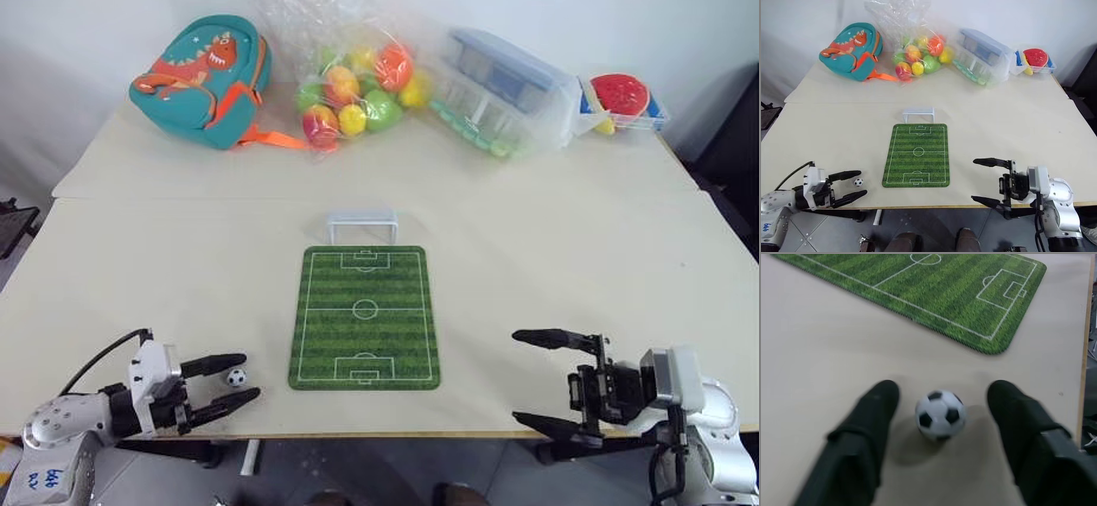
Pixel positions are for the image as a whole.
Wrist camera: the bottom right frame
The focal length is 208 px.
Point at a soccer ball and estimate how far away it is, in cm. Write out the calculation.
Location: (940, 414)
Edge pixels: (936, 390), (944, 439)
Size in pixels = sqrt((944 - 936)^2 + (439 - 390)^2) = 50 px
Real size ≈ 2.4 cm
Distance from the camera = focal length * real size / size in pixels = 208 * 2.4 / 50 = 10.0 cm
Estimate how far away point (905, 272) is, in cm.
19.9
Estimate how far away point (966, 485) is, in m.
0.082
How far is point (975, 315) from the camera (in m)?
0.163
